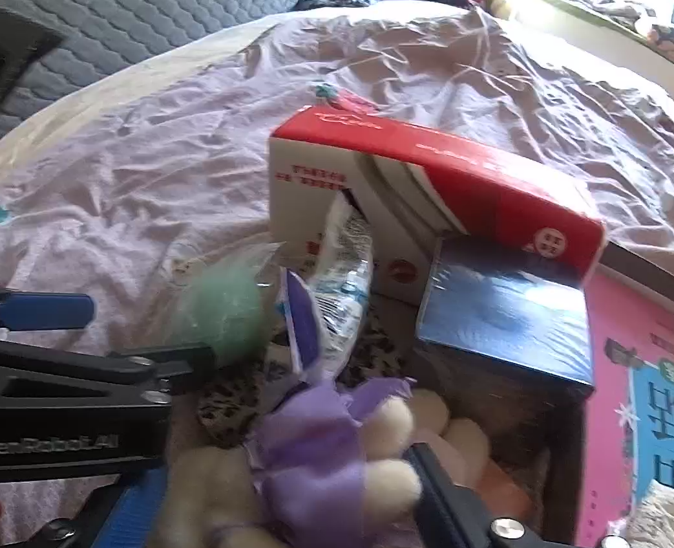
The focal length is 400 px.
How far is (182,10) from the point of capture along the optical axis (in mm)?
684

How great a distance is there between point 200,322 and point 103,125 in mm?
342

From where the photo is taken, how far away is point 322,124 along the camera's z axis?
211mm

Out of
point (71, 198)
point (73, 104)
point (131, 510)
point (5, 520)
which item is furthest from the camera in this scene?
point (73, 104)

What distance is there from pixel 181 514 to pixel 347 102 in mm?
441

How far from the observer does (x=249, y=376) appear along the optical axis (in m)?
0.175

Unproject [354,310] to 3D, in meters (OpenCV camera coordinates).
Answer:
(0.006, 0.013, 0.148)

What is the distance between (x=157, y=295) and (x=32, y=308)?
75 millimetres

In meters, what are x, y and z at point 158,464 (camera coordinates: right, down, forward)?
(-0.045, 0.047, 0.086)

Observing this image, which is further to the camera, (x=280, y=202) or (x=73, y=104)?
(x=73, y=104)

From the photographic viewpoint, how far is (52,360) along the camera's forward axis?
83 millimetres

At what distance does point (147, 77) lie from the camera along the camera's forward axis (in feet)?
1.668

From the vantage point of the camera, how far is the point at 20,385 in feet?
0.219

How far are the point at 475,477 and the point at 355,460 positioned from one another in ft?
0.231

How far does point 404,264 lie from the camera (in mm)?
212

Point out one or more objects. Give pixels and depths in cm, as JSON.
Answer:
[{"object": "green ball", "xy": [225, 314], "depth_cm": 16.7}, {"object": "purple dress", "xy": [322, 495], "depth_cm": 8.7}, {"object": "dark blue box", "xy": [509, 321], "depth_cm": 14.6}]

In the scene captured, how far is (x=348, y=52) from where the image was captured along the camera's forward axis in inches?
21.54

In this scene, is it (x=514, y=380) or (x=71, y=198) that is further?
(x=71, y=198)
